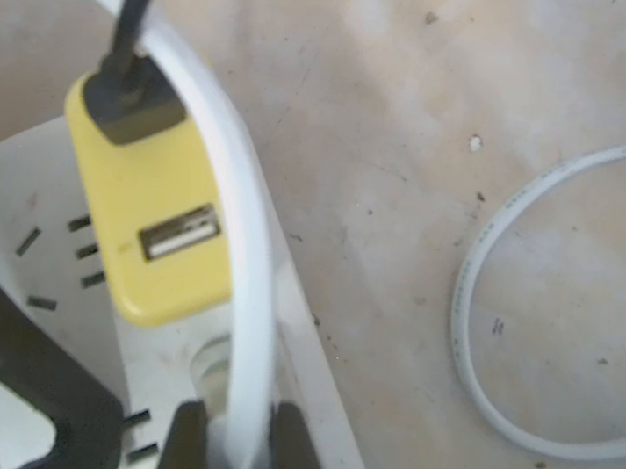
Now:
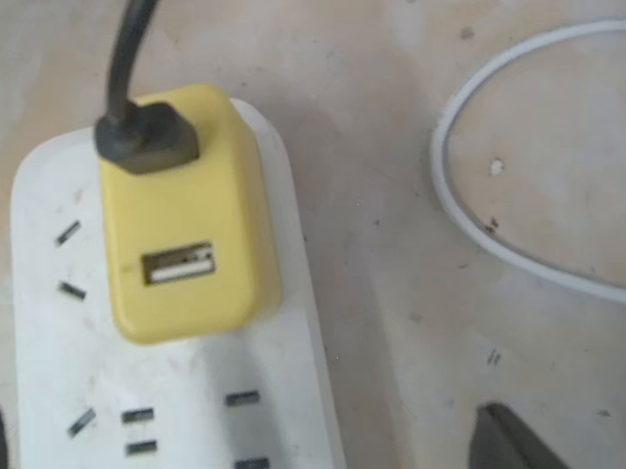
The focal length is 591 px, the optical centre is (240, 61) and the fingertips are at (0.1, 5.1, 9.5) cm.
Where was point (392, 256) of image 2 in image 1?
[388, 243]
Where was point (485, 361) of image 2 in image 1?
[490, 332]
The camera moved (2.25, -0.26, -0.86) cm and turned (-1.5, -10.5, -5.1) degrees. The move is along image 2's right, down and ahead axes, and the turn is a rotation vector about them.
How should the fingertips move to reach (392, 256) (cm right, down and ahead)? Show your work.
Match in image 1: (388, 243)
Lens distortion: small
Corrected for the turn = (388, 243) rotated by (1.5, 10.5, 5.1) degrees = (491, 255)
Parallax in x = 491 − 392 = 99 px
Pixels from centre = 491 − 240 = 251 px
Depth = (focal length × move right − pixels from centre × move ahead) ÷ parallax = (591 × 2.25 − 251 × (-0.86)) ÷ 99 = (1329.75 − (-215.86)) ÷ 99 = 1545.61 ÷ 99 = 15.6 cm
Right of the camera ≈ 4.0 cm
Down from the camera ≈ 4.8 cm
Offset = (right, down, depth) − fingertips = (4.0, 4.8, 15.6) − (0.1, 5.1, 9.5) = (3.9, -0.3, 6.1) cm
Between the fingers? no
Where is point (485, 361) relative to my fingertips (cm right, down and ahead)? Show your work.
Match in image 1: (490, 332)
Lens distortion: small
Corrected for the turn = (490, 332) rotated by (1.5, 10.5, 5.1) degrees = (598, 367)
Parallax in x = 598 − 485 = 113 px
Pixels from centre = 598 − 240 = 358 px
Depth = (focal length × move right − pixels from centre × move ahead) ÷ parallax = (591 × 2.25 − 358 × (-0.86)) ÷ 113 = (1329.75 − (-307.88)) ÷ 113 = 1637.63 ÷ 113 = 14.5 cm
Right of the camera ≈ 6.0 cm
Down from the camera ≈ 6.9 cm
Offset = (right, down, depth) − fingertips = (6.0, 6.9, 14.5) − (0.1, 5.1, 9.5) = (5.9, 1.8, 5.0) cm
Between the fingers? no
